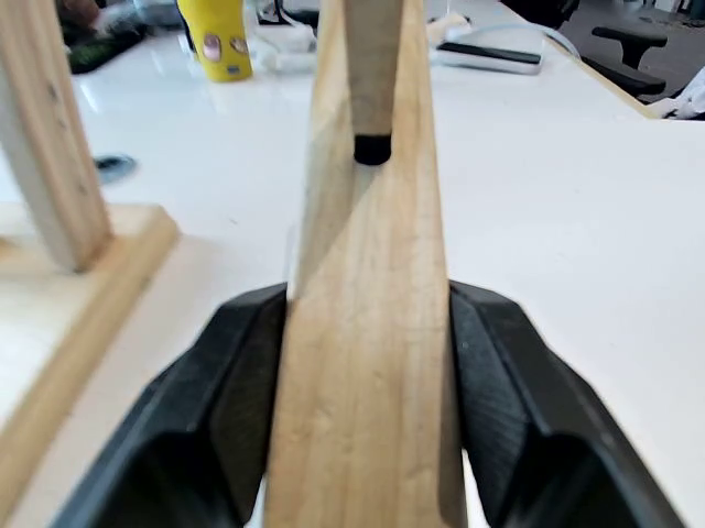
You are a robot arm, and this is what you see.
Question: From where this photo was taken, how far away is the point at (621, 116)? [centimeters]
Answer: approx. 39.7 cm

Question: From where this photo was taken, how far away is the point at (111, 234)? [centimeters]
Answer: approx. 20.8 cm

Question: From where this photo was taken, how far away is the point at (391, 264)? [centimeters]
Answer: approx. 8.8 cm

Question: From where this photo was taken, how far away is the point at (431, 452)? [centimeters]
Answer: approx. 6.9 cm

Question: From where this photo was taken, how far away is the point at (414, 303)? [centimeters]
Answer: approx. 8.3 cm

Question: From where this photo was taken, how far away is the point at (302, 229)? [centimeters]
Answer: approx. 9.2 cm

